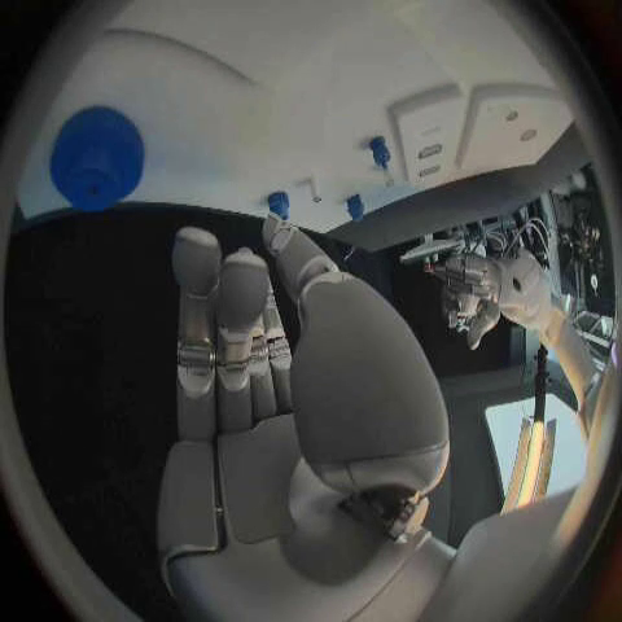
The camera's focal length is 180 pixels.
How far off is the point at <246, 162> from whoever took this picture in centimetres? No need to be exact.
11 cm

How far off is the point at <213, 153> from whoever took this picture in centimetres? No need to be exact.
9 cm

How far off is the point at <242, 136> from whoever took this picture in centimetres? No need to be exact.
9 cm

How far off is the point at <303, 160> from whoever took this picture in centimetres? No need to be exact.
12 cm

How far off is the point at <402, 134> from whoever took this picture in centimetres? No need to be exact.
9 cm

